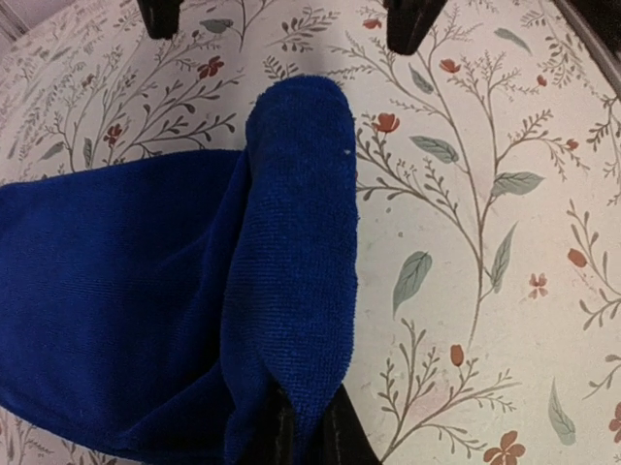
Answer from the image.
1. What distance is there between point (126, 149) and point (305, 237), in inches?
5.8
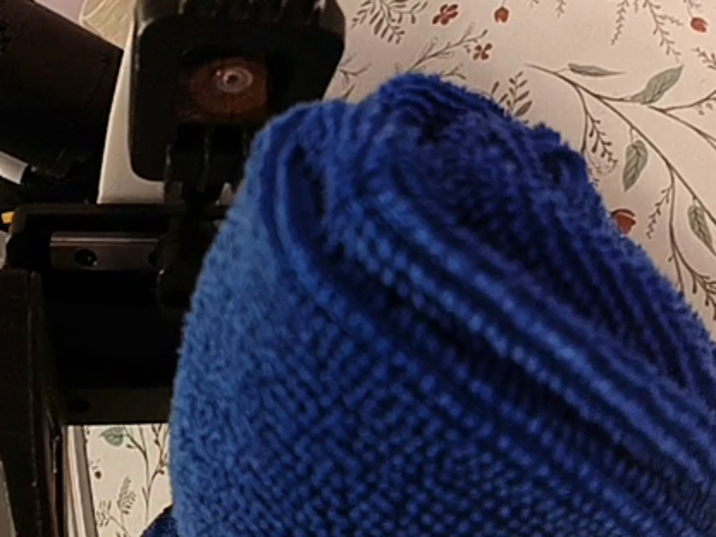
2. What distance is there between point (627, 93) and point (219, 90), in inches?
7.9
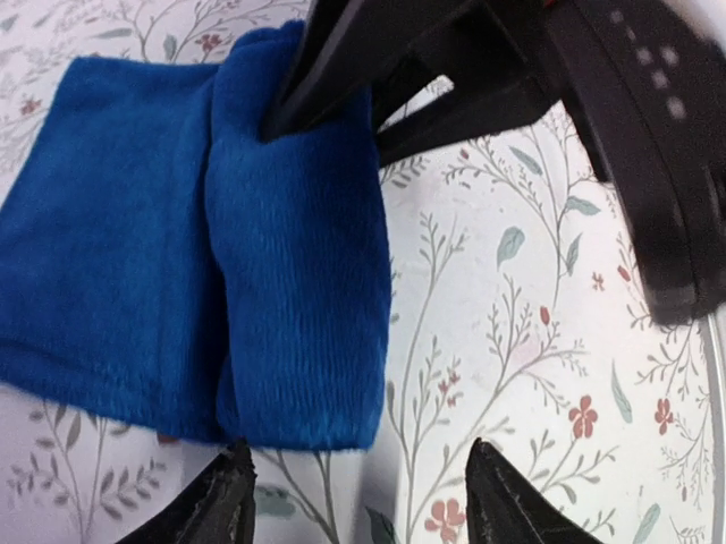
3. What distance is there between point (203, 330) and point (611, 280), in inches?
7.4
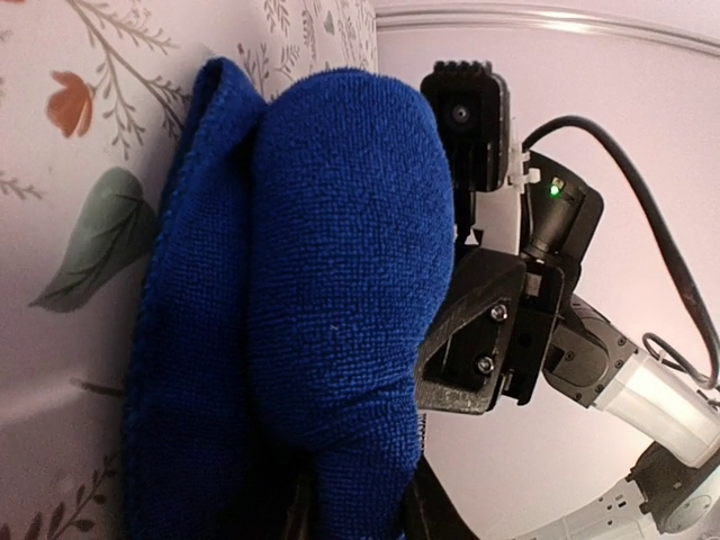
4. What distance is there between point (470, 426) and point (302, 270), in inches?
22.5
